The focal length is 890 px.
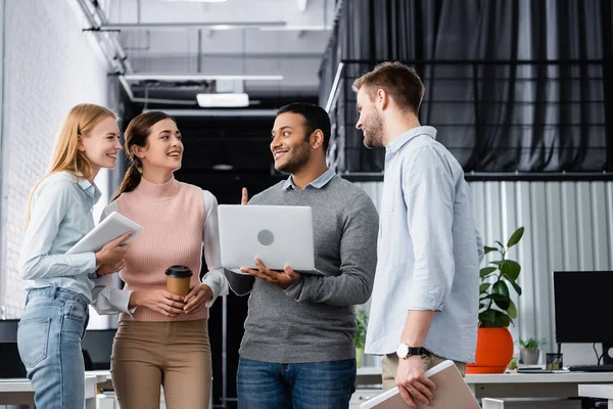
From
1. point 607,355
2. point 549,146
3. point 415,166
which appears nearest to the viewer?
point 415,166

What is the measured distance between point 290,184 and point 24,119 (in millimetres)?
4803

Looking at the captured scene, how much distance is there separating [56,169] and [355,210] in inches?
34.5

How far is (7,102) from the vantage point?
21.3 feet

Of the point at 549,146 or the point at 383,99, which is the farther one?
the point at 549,146

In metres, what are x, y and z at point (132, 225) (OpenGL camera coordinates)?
(-0.48, -0.06, -2.46)

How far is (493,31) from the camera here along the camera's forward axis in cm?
782

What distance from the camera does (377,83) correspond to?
2.37 meters

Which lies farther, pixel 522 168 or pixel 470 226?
pixel 522 168

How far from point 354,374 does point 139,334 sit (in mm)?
640

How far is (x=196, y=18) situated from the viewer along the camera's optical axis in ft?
32.8

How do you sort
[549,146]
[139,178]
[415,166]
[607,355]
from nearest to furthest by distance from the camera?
[415,166] < [139,178] < [607,355] < [549,146]

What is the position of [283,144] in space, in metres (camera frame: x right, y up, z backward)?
(-0.07, 0.18, -2.73)

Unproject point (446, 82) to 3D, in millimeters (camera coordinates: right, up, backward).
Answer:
(1225, 1065, -7758)

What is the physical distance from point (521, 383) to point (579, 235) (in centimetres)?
389

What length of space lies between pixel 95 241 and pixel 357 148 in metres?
5.35

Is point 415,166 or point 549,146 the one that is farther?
point 549,146

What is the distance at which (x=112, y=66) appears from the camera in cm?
1098

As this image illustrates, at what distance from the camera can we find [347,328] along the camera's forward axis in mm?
2602

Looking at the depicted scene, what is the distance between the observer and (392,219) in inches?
87.7

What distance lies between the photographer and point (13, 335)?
12.2 ft

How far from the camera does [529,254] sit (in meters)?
7.94

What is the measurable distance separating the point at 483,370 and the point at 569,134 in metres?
3.83
